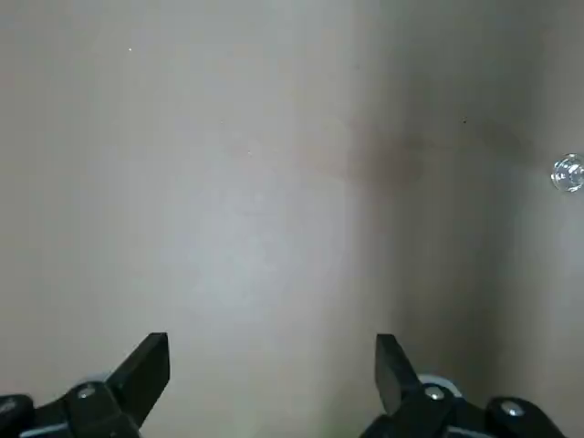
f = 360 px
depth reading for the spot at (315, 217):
60 cm
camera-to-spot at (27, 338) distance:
66 cm
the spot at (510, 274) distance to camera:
60 cm
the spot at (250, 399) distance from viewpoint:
66 cm
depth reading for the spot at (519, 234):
59 cm
